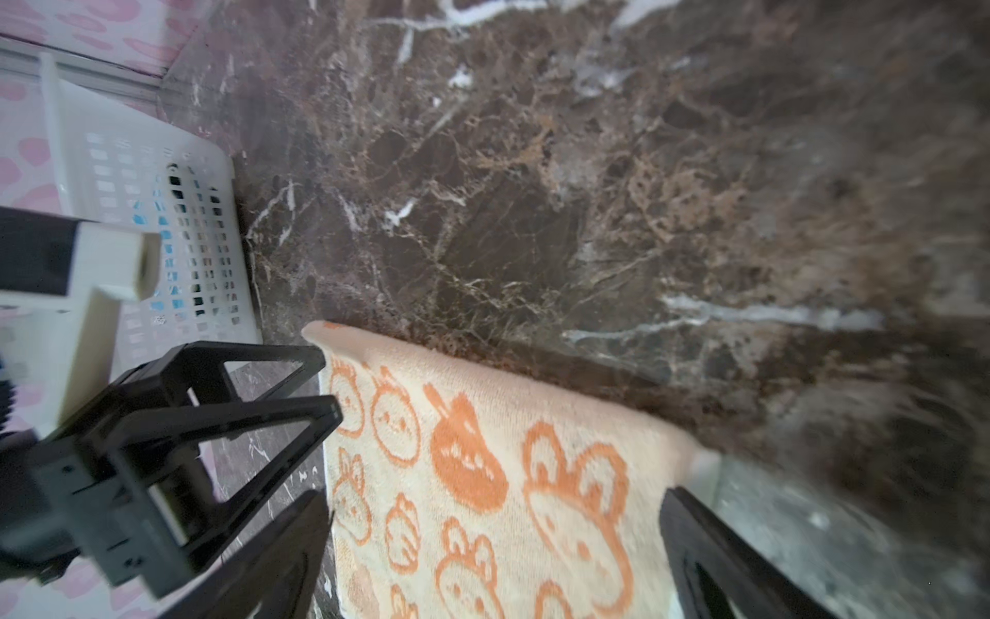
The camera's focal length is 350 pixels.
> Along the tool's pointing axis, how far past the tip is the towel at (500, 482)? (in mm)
47 millimetres
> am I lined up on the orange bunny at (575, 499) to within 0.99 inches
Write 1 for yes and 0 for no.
0
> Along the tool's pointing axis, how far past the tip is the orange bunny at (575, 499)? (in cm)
2.7 centimetres
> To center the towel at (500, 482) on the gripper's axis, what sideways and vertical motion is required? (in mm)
5 millimetres to the right and 50 millimetres down
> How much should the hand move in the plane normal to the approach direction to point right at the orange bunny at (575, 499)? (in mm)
33 millimetres to the right and 34 millimetres down
